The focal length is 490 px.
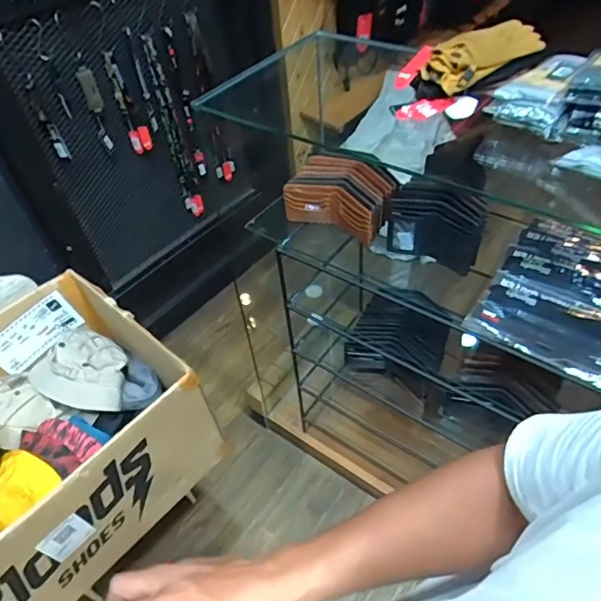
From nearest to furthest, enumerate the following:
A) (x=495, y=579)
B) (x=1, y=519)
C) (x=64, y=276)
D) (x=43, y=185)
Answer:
(x=495, y=579), (x=1, y=519), (x=64, y=276), (x=43, y=185)

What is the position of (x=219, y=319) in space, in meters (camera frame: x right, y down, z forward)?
(-0.356, 0.083, 2.163)

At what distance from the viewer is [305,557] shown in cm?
40.7

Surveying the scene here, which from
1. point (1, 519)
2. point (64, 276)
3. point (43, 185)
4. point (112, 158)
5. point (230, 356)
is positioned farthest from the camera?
point (230, 356)

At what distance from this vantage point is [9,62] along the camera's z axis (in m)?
1.182

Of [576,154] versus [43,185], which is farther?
[43,185]

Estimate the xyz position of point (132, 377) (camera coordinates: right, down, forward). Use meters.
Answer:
(-0.413, 0.190, 1.210)

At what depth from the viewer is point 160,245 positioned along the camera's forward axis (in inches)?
71.45

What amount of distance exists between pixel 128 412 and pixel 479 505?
911 millimetres

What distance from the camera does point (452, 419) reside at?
1.106 metres

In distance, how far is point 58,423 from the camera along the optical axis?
3.309 feet

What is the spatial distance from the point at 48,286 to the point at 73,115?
502 millimetres

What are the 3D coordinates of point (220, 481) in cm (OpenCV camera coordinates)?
(-26.4, 59.5, 161.8)

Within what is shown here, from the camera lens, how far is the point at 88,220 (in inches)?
60.37

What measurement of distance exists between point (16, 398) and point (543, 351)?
1047 millimetres

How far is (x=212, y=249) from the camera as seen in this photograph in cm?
202.8

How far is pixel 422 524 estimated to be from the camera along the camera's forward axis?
415 millimetres

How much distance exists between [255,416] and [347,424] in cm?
35.5

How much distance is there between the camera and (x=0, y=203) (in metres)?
1.106

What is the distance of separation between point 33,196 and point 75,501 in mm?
901

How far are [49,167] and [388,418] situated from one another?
1224 mm

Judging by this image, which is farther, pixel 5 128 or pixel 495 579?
pixel 5 128

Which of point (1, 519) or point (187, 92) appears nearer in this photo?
point (1, 519)
